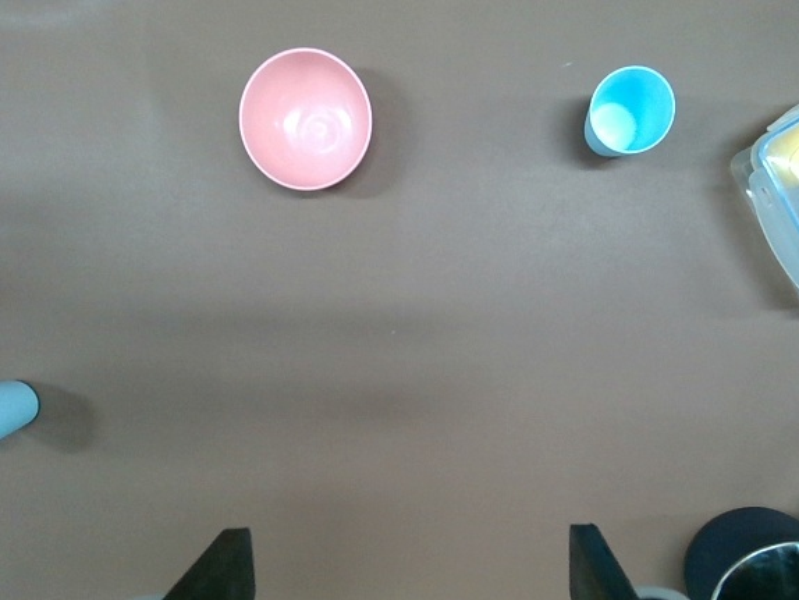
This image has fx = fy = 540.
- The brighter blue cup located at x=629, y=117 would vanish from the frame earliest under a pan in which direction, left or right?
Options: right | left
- left
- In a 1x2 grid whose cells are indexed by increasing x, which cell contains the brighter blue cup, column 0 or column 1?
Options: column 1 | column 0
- column 1
